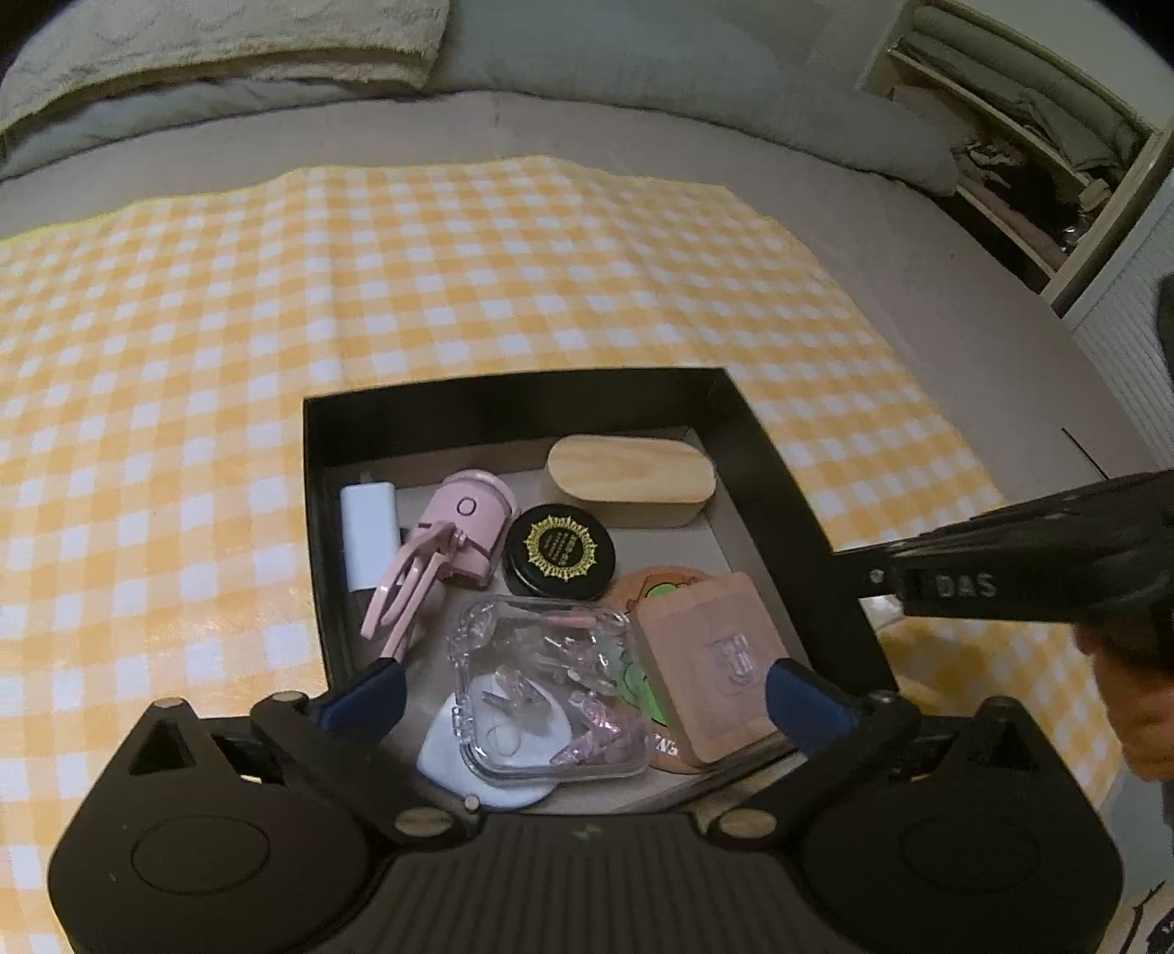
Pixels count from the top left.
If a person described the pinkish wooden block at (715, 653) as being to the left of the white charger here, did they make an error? yes
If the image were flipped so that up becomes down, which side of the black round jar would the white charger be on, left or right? left
